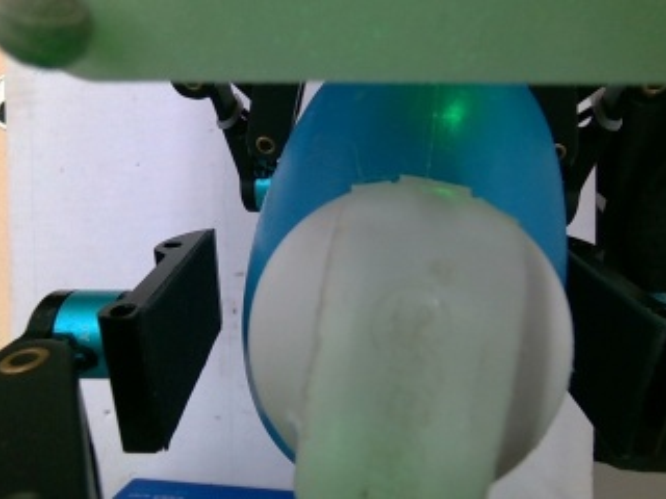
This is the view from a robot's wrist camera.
Prompt: Give me the direct distance from the bottle located at [411, 156] to the cap located at [411, 344]. Report lengths in centimetres. Answer in JSON.
Response: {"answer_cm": 3.1}

Prompt: What depth would a depth sensor at the camera report for the spot at pixel [157, 435]? Report lengths in centimetres. Answer in JSON.
Response: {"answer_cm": 8.1}

Prompt: The cap located at [411, 344] — depth? Report lengths in centimetres. Answer in JSON.
Response: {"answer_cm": 4.7}

Prompt: The bottle located at [411, 156] is how far from the camera? Report lengths in centimetres. Answer in JSON.
Response: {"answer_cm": 6.7}

Prompt: If I'm looking through this camera, how far away is the spot at pixel [627, 321]? Report lengths in centimetres. Answer in JSON.
Response: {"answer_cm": 7.6}

Prompt: Estimate depth: the spot at pixel [359, 129]. Report lengths in centimetres. Answer in JSON.
Response: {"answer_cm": 6.9}

Prompt: What's the range from the camera to the spot at pixel [612, 389]? Report lengths in centimetres. Answer in JSON.
Response: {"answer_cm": 8.0}

Prompt: Determine whether the spot at pixel [596, 319] is located at a distance greater than 10cm from the camera. Answer in JSON.
Response: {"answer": false}

